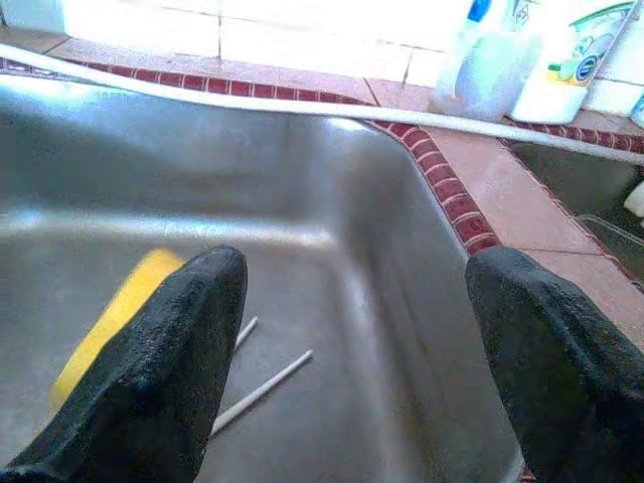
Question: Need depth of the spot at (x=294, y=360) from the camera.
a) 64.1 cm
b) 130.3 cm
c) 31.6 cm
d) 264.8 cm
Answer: c) 31.6 cm

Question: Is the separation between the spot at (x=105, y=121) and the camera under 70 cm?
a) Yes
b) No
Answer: a) Yes

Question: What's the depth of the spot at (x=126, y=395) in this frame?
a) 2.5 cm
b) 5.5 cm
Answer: b) 5.5 cm

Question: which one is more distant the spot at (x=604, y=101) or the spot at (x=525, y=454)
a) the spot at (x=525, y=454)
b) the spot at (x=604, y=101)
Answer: b) the spot at (x=604, y=101)

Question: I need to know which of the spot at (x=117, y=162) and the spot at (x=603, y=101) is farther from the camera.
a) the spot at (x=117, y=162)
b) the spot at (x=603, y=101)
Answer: b) the spot at (x=603, y=101)

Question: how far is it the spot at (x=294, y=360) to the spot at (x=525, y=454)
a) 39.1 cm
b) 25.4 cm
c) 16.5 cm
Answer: b) 25.4 cm

